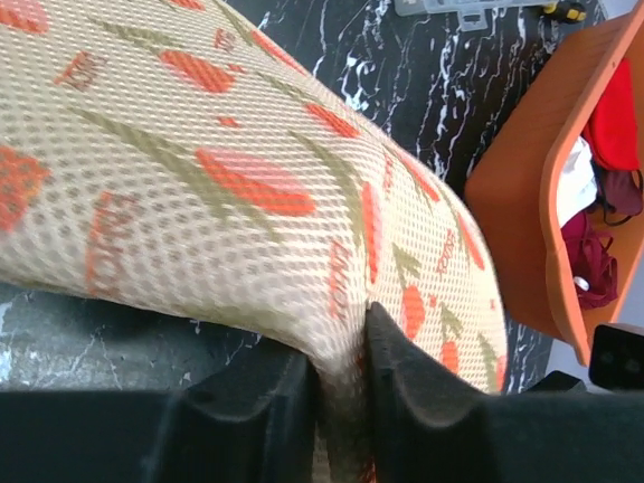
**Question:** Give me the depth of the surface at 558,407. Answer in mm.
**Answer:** 32

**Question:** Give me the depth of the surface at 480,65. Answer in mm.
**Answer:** 486

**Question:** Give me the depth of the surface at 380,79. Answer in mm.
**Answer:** 387

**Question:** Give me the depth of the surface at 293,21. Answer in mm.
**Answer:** 322

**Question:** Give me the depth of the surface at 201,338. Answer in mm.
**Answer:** 301

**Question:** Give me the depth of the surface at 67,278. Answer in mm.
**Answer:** 100

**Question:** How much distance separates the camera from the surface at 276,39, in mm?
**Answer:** 316

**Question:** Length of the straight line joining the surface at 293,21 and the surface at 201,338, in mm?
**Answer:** 213

